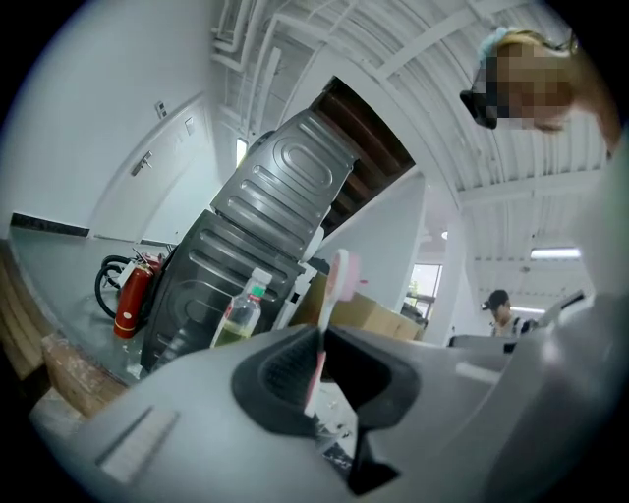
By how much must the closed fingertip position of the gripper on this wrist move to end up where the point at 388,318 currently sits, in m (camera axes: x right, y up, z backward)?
(0.318, -0.249, -0.498)

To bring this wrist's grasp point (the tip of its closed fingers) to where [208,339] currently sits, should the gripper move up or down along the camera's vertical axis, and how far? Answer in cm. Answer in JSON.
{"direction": "down", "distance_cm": 32.4}

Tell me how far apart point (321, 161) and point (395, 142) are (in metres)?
1.300

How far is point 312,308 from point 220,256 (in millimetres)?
579

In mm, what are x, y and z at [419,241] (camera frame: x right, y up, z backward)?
(947, 110, -1221)

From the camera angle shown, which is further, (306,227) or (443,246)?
(443,246)

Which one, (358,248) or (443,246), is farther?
(443,246)

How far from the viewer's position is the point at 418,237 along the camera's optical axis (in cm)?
121.2

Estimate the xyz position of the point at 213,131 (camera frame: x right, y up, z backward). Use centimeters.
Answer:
(-171.1, 202.0, -173.7)

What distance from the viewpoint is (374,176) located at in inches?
65.03

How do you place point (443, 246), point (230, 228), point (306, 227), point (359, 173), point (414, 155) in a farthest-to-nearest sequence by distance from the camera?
point (443, 246), point (359, 173), point (414, 155), point (306, 227), point (230, 228)

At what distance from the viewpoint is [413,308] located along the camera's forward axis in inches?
49.90

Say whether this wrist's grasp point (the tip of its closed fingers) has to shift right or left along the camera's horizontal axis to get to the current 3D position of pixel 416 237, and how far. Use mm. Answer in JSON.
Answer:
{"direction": "right", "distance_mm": 888}

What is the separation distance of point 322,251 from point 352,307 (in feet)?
6.178

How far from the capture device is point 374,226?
68.62 inches

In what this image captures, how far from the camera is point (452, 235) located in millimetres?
1668

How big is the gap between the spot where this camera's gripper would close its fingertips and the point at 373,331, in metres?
0.597

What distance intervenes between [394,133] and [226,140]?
291.4 centimetres

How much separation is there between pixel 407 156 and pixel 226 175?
3878 mm

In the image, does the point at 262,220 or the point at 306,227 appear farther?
the point at 306,227

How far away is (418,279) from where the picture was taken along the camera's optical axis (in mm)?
2996

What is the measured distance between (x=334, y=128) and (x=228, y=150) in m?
2.450

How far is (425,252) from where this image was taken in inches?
110.29

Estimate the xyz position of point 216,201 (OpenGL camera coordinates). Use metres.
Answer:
(-0.424, 0.216, -0.538)

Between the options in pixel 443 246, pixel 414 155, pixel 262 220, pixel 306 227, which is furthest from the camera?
pixel 443 246

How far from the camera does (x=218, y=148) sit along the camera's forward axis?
2.190 metres

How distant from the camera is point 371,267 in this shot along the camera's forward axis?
57.00 inches
